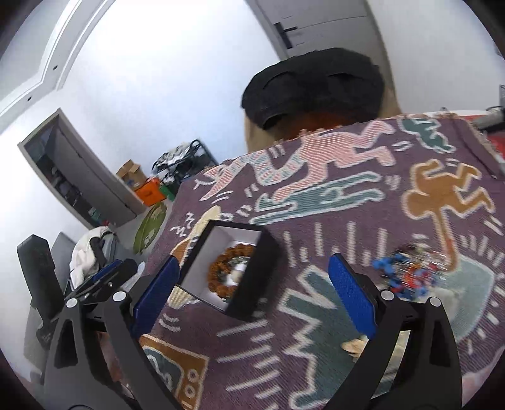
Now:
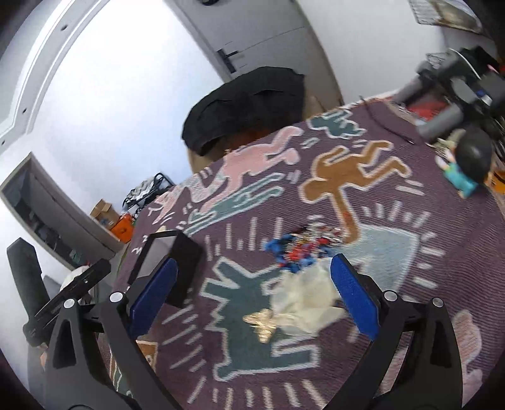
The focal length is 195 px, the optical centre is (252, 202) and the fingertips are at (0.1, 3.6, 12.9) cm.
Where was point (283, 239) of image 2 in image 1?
[395, 259]
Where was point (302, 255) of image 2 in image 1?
[419, 283]
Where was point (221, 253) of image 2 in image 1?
[309, 260]
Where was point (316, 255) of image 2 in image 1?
[429, 284]
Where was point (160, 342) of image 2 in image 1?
[212, 357]
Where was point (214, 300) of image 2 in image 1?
[299, 318]
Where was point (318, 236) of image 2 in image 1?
[429, 261]
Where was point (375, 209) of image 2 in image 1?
[469, 240]
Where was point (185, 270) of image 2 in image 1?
[258, 275]
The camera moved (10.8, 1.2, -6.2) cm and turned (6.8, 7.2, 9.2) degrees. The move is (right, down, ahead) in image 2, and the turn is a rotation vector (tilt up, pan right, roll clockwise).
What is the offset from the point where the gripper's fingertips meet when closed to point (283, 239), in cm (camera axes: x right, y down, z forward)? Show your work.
In image 1: (395, 259)
Lens distortion: too large to triangulate
Depth ~ 24.0 cm
Right of the camera ~ 3.9 cm
Down from the camera ~ 4.7 cm
Offset = (right, down, depth) - fingertips = (3.9, 4.7, 24.0) - (0.1, 3.6, 12.9) = (3.8, 1.1, 11.1) cm
Between the fingers? no
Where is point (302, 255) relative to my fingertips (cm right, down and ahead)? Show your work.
In image 1: (419, 283)
Lens distortion: too large to triangulate
Depth ~ 20.2 cm
Right of the camera ~ 5.4 cm
Down from the camera ~ 5.9 cm
Offset = (right, down, depth) - fingertips = (5.4, 5.9, 20.2) - (0.1, 3.6, 12.9) = (5.3, 2.3, 7.3) cm
Between the fingers? no
